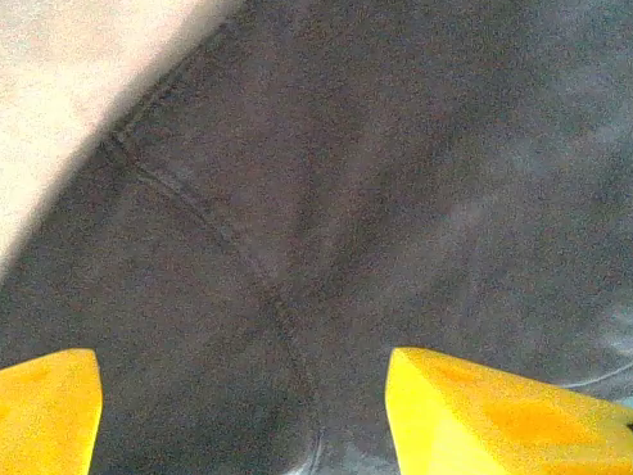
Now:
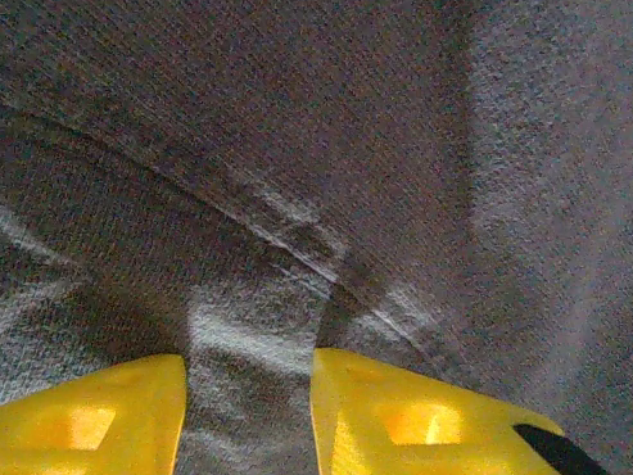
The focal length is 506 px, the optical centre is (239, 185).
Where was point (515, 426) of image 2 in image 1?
on the gripper
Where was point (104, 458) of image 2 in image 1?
on the gripper
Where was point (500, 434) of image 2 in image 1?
on the gripper
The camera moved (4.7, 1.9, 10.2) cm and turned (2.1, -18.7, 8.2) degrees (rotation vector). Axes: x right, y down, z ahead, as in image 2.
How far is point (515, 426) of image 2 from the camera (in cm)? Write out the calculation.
Same point in image 1: it moves with the camera, so can't triangulate
Depth by eye ~ 6.3 cm
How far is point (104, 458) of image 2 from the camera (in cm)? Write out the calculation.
Same point in image 1: it moves with the camera, so can't triangulate
Depth by eye ~ 5.7 cm
